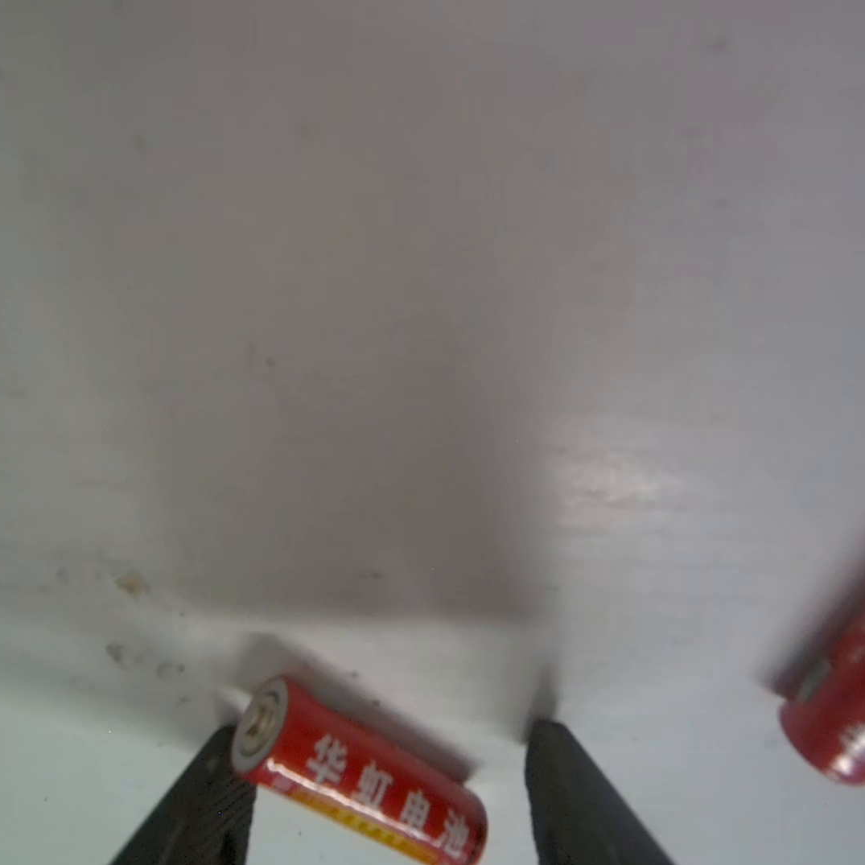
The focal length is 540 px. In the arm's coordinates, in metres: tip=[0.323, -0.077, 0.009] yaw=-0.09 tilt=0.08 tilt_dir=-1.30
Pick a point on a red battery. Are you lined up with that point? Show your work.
Red battery: pixel (366, 780)
Where the gripper would land: (398, 749)
Error right in the picture ~ -0.006 m
Error up in the picture ~ 0.007 m, ignoring height (the point only appears below the landing spot because of the viewpoint)
Picture right, in the arm's axes = (cos(yaw), sin(yaw)) = (cos(-0.09), sin(-0.09)) = (0.996, -0.090)
Picture up, in the arm's axes = (-sin(yaw), cos(yaw)) = (0.090, 0.996)
Move = error right * picture right + error up * picture up = -0.006 * (0.996, -0.090) + 0.007 * (0.090, 0.996) = (-0.005, 0.008) m
Target = tip + move = (0.323, -0.077) + (-0.005, 0.008) = (0.318, -0.069) m
Length of the move = sqrt((-0.005)**2 + 0.008**2) = 0.009 m
Lined up (within 0.02 m)? 0.009 < 0.02, so yes
